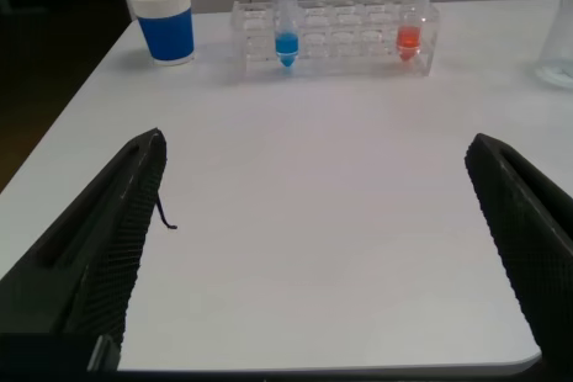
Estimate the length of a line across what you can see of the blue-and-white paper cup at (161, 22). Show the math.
True span ≈ 6.4 cm
Opposite edges: (139, 24), (191, 21)
Span in the image = √((191 − 139)² + (24 − 21)²) = 52 px
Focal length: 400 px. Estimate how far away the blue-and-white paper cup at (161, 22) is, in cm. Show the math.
Distance = focal length × true span ÷ span in the image = 400 × 6.4 ÷ 52 = 49.2 cm
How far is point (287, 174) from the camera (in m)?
0.36
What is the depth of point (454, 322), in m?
0.25
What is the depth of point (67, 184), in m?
0.37
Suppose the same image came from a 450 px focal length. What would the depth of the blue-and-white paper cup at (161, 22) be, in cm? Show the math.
Distance = focal length × true span ÷ span in the image = 450 × 6.4 ÷ 52 = 55.4 cm
